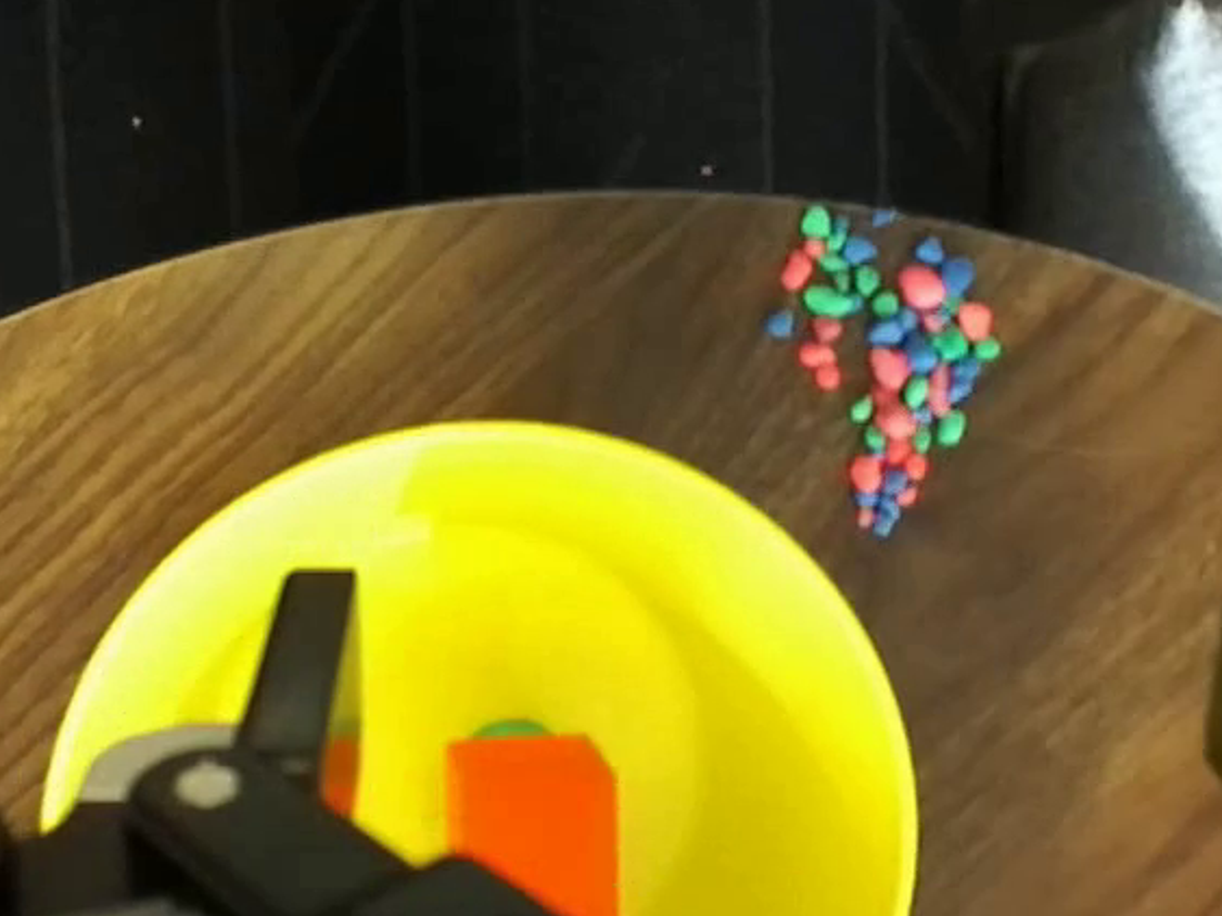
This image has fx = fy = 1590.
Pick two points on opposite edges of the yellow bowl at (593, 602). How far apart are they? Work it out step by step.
True size ≈ 16.0 cm
Edges: (143, 583), (913, 786)
Size in the image = √((913 − 143)² + (786 − 583)²) = 796 px
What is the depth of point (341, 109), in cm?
134.1
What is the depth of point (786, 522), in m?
0.386
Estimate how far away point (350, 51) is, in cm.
133.8
